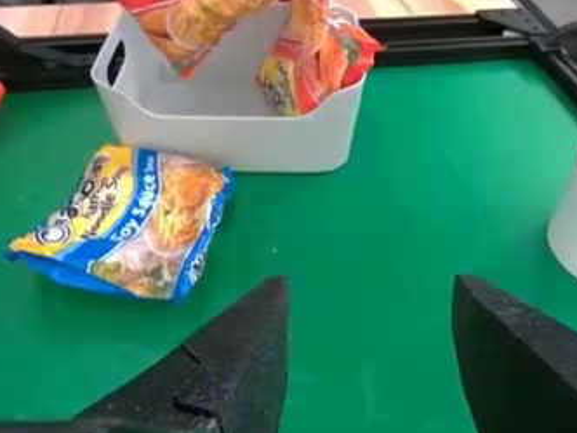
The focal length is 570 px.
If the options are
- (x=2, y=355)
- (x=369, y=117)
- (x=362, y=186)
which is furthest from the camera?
(x=369, y=117)

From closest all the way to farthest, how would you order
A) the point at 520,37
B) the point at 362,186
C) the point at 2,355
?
the point at 2,355
the point at 362,186
the point at 520,37

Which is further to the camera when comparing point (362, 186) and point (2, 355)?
point (362, 186)

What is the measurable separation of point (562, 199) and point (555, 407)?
0.34 m

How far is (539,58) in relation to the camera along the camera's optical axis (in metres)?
0.57

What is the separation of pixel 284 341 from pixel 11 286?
1.080 ft

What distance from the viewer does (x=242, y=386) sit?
0.07 meters

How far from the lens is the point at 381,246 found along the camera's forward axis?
39.5cm

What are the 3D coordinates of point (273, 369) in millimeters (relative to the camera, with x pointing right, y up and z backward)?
(-2, -23, -85)

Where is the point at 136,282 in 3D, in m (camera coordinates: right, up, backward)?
(-0.087, -0.038, -0.341)

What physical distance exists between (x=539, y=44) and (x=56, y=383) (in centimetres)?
53.1

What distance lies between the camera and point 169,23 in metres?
0.35

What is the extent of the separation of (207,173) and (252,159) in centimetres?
4.5

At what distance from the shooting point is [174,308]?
0.36 metres

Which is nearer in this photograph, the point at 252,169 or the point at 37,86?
the point at 252,169

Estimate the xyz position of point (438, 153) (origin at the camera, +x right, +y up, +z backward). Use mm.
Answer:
(125, 52, -469)

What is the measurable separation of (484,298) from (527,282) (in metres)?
0.31

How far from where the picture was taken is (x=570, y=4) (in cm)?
264.9

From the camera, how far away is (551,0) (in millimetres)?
2679

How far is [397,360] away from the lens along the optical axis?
0.33 metres

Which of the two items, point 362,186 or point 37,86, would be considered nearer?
point 362,186

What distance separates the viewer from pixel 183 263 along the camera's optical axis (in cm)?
35.0

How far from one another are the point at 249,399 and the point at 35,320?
1.052ft
